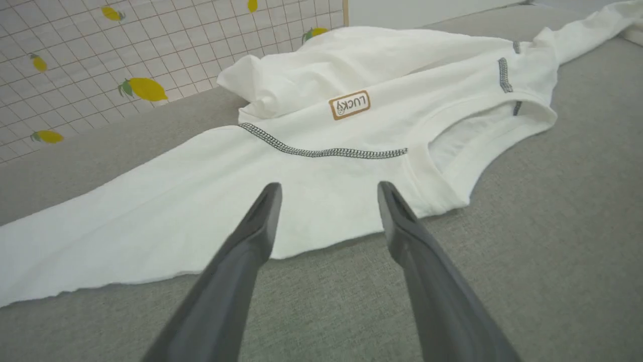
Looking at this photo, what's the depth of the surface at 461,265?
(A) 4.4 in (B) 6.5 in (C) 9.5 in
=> B
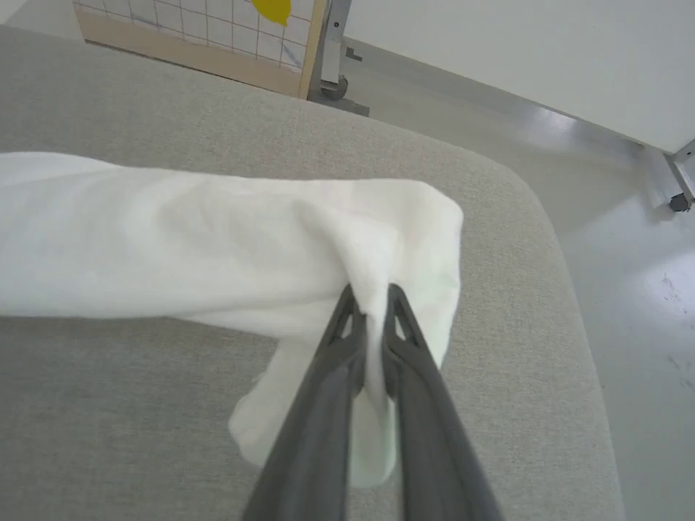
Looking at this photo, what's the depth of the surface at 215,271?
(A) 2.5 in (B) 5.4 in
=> B
